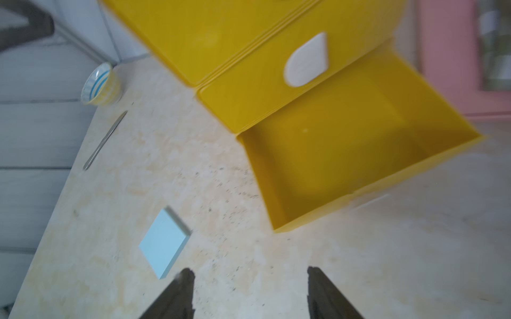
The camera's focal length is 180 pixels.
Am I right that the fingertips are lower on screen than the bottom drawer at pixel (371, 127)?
Yes
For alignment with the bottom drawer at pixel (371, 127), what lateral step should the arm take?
14.7 cm right
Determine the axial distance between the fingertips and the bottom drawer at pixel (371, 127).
Around 15.9 cm
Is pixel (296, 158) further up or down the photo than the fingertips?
Up
